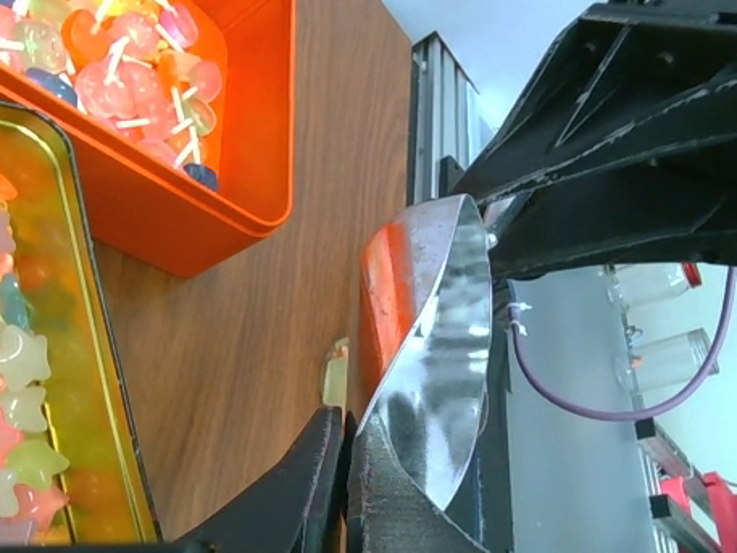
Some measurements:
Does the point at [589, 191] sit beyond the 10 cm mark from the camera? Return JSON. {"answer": true}
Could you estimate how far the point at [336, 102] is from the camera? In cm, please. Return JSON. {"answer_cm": 49.5}
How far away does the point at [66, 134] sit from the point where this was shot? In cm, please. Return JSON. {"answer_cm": 21.5}
